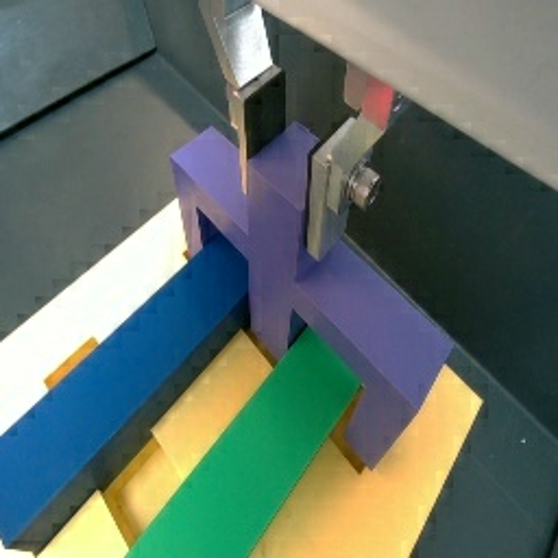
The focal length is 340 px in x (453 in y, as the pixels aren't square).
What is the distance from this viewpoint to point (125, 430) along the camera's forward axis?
171 millimetres

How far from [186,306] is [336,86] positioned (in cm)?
18.7

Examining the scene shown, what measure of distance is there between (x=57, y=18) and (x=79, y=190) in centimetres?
17.1

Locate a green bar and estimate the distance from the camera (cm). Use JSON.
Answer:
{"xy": [253, 469], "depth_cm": 15.7}

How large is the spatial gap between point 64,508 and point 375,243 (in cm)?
26.6

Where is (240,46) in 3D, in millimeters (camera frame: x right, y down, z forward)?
(-12, -64, 123)

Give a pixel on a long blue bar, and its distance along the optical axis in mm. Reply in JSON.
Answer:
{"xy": [131, 382], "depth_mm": 174}

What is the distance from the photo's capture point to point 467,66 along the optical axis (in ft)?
0.202

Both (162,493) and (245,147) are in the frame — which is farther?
(162,493)

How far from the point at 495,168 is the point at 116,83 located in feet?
1.321

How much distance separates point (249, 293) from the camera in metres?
0.197

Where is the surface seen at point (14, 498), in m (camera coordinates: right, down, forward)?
(-0.114, 0.073, 0.149)

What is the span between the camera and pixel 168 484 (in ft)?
0.658

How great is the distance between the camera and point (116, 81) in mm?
410

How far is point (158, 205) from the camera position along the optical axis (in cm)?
33.0

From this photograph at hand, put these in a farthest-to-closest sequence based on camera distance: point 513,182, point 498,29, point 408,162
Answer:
point 408,162 → point 513,182 → point 498,29

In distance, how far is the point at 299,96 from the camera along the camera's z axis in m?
0.312

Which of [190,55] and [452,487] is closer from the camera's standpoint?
[452,487]

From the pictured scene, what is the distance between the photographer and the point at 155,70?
1.389ft
